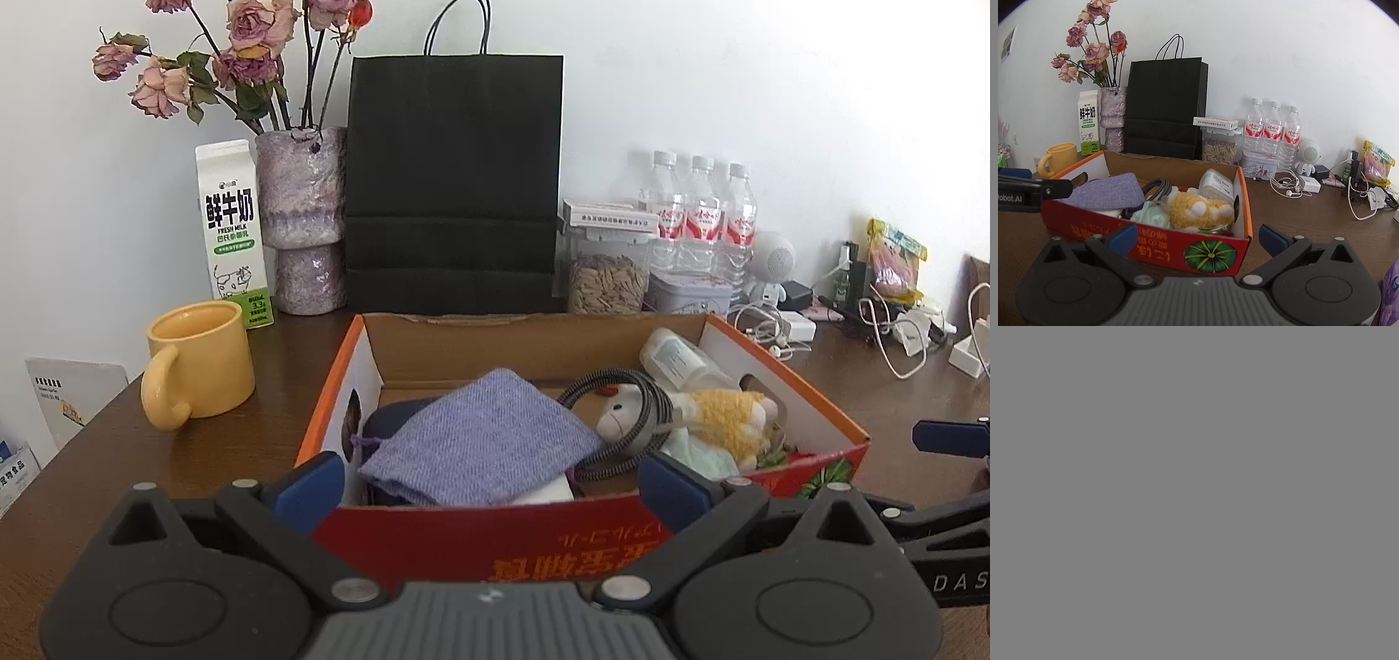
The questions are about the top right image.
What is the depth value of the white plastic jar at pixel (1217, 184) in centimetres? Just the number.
33.9

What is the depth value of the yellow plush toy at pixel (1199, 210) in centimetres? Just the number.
23.7

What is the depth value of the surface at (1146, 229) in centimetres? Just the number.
18.9

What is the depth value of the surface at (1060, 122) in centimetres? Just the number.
77.6

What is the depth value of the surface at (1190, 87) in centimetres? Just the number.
48.1

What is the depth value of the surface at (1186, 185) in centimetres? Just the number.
41.7

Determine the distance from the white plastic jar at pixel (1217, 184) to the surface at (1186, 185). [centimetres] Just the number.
9.9

